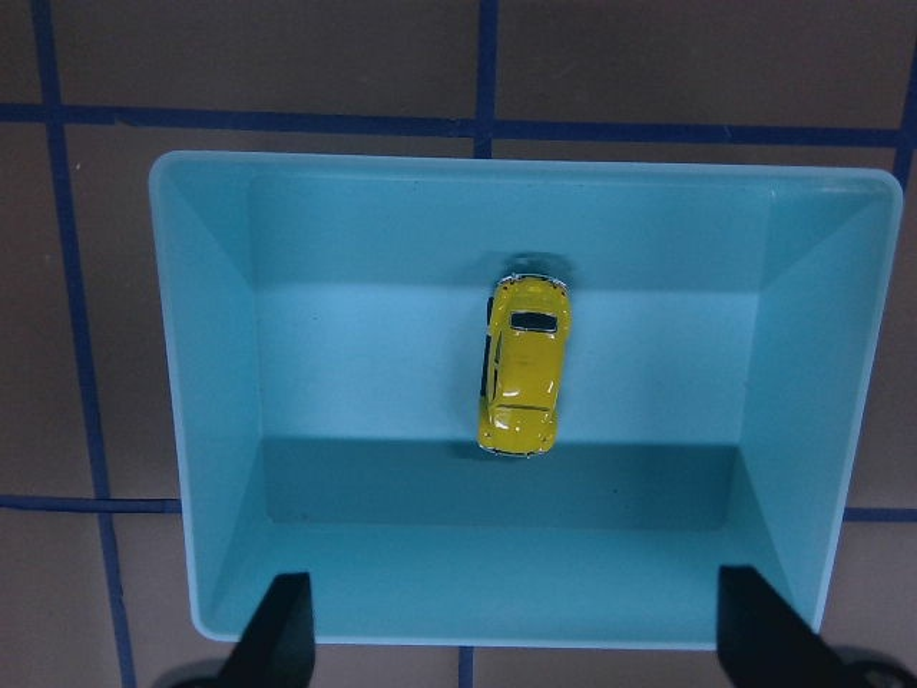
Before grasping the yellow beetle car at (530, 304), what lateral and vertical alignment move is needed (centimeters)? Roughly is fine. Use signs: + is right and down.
[+3, -6]
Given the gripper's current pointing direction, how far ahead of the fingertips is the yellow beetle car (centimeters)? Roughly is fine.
21
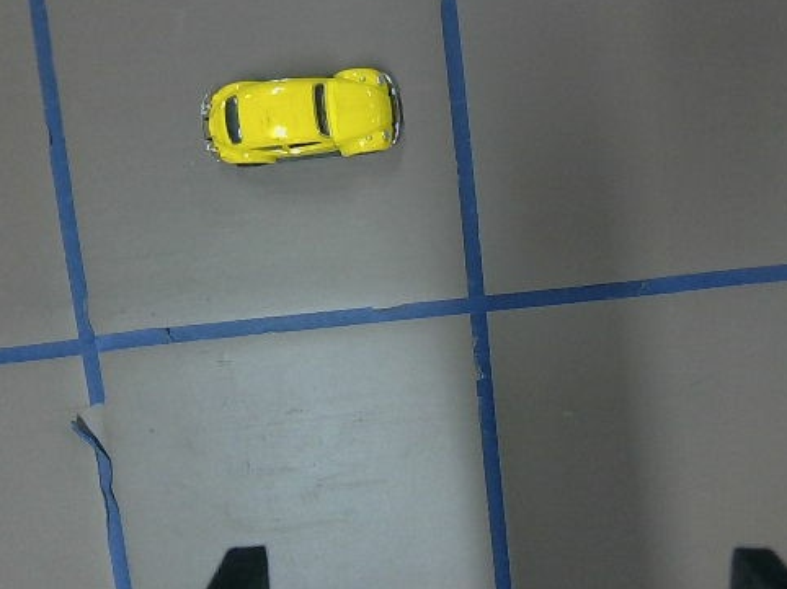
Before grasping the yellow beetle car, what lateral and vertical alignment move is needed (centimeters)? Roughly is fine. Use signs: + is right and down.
[-11, -13]
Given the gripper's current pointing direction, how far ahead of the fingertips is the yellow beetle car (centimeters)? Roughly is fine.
28
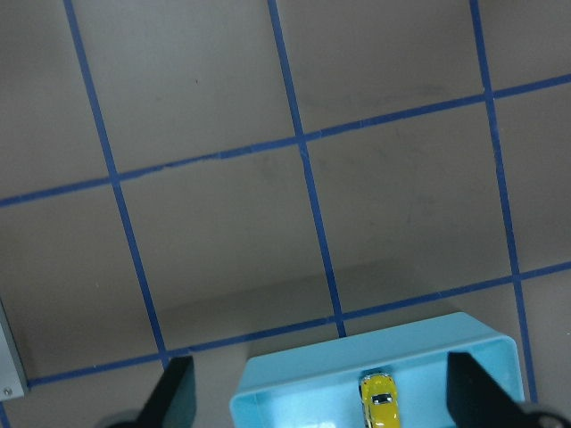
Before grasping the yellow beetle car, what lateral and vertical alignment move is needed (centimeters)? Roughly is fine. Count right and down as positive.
[+10, +19]
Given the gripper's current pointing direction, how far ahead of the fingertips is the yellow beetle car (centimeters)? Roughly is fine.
33
